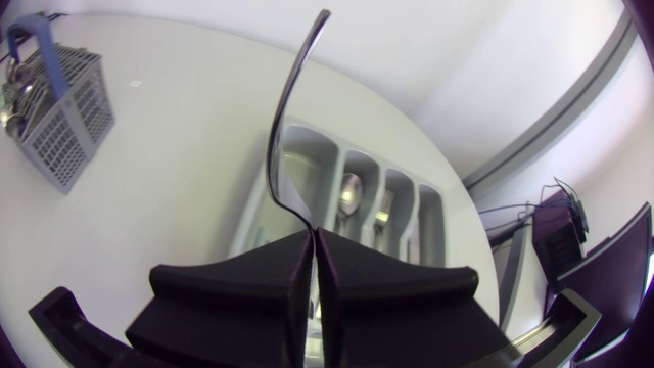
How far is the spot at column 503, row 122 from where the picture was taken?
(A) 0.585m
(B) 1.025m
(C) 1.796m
(A) 0.585m

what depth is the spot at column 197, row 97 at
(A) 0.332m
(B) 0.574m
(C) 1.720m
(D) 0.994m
(A) 0.332m

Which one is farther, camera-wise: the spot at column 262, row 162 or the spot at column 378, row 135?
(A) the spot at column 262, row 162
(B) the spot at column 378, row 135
(B) the spot at column 378, row 135

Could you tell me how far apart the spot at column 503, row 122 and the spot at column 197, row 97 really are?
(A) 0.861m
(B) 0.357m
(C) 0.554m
(A) 0.861m

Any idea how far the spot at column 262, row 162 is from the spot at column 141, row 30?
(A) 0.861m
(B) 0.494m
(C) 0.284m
(B) 0.494m

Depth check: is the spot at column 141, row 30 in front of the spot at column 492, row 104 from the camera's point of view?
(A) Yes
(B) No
(A) Yes

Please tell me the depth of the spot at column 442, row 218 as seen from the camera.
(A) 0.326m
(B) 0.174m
(A) 0.326m

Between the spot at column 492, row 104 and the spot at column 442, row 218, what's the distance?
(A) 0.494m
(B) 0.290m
(A) 0.494m

